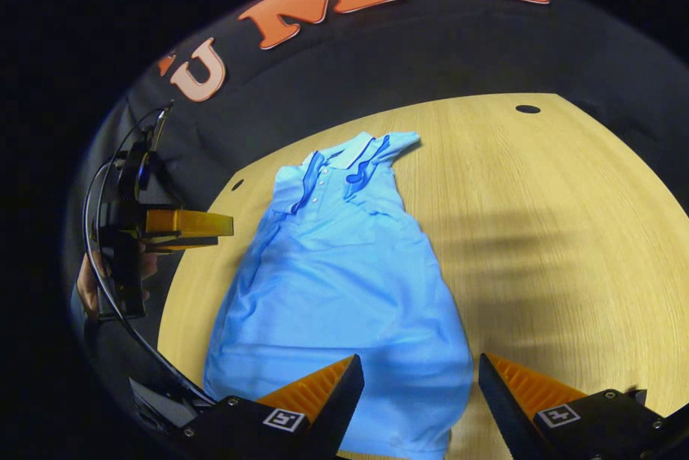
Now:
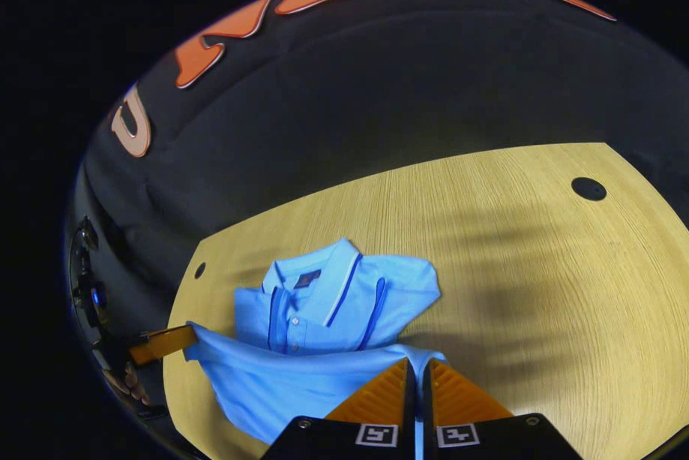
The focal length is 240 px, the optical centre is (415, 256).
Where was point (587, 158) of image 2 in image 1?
[536, 100]
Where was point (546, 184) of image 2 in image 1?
[496, 108]
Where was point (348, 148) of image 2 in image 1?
[371, 92]
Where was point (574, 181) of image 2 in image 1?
[518, 106]
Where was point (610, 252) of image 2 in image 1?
[531, 130]
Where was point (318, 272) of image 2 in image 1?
[342, 150]
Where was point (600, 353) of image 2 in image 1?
[521, 164]
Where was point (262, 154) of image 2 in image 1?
[311, 93]
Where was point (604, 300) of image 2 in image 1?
[523, 145]
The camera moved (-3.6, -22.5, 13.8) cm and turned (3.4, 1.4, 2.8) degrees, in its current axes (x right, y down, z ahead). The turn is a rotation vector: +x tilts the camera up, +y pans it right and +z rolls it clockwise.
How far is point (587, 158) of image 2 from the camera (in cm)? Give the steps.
In image 1: (536, 100)
Lens distortion: too large to triangulate
Estimated depth ≈ 28.8 cm
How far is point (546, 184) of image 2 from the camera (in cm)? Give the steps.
In image 1: (496, 108)
Lens distortion: too large to triangulate
Estimated depth ≈ 27.9 cm
